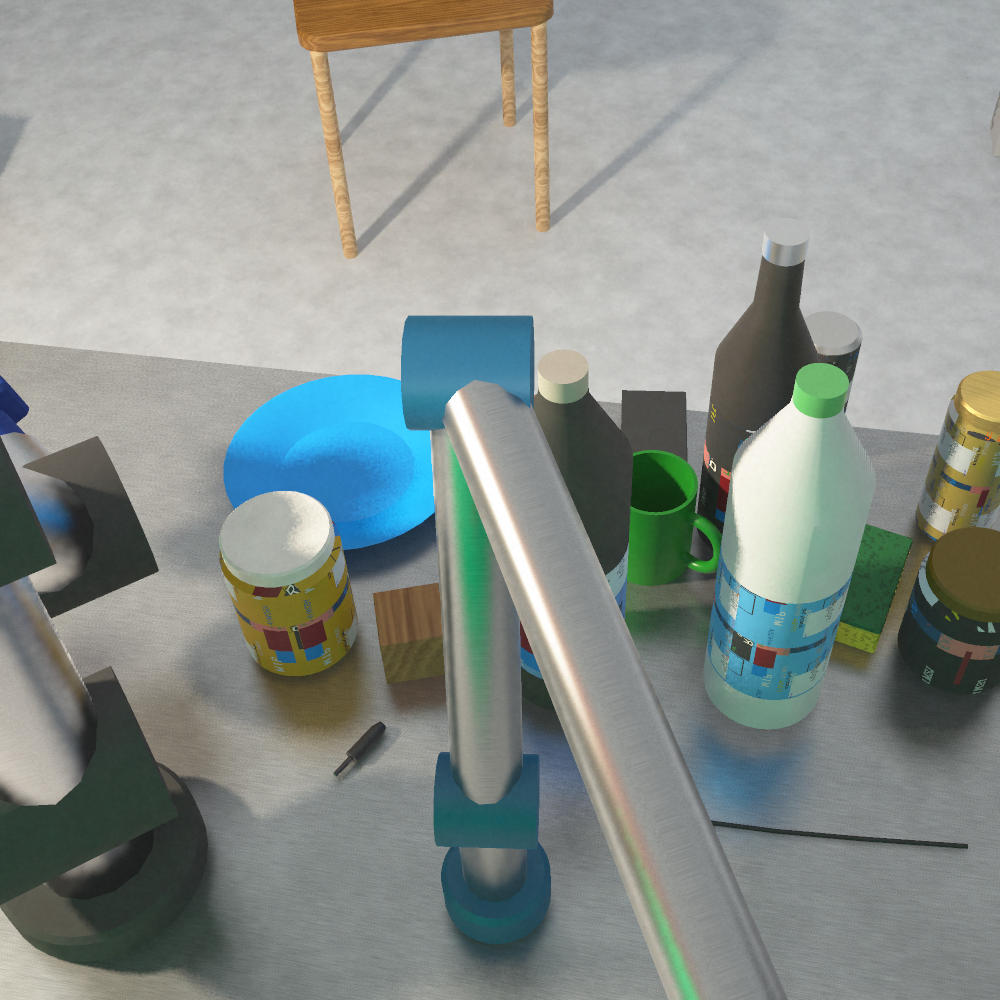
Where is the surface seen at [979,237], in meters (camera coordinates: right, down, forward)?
(0.914, -0.500, 2.413)

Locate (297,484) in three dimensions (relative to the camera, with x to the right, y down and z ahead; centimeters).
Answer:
(-17.8, -1.4, 111.1)

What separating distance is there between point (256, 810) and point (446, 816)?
0.23 meters

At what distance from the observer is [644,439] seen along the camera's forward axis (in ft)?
3.62

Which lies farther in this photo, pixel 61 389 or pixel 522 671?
pixel 61 389

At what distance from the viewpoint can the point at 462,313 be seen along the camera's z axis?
2330 mm

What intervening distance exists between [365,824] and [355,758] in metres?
0.05

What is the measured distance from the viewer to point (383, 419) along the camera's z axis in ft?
3.79

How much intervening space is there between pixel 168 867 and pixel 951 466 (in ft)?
2.11

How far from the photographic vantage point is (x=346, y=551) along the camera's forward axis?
1.06 meters

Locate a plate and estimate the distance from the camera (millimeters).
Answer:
(338, 456), 1131 millimeters

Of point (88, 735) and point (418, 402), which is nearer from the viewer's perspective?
point (418, 402)

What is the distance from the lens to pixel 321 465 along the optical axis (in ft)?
3.69

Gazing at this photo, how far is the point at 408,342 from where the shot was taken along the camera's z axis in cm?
58.8

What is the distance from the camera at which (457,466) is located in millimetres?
616

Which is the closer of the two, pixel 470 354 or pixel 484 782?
pixel 470 354

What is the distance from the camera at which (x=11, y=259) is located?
2495mm

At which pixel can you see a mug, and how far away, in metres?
[666, 530], 0.975 metres

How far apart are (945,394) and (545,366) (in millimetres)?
1572
